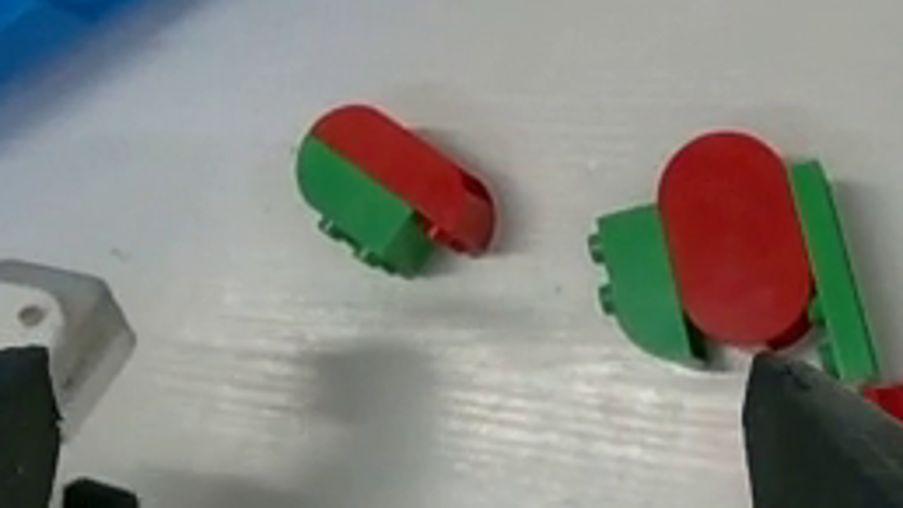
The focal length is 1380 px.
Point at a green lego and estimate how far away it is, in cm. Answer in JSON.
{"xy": [638, 299], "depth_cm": 40.3}
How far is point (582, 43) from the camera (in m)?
0.458
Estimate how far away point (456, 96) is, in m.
0.470
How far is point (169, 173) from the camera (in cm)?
50.4
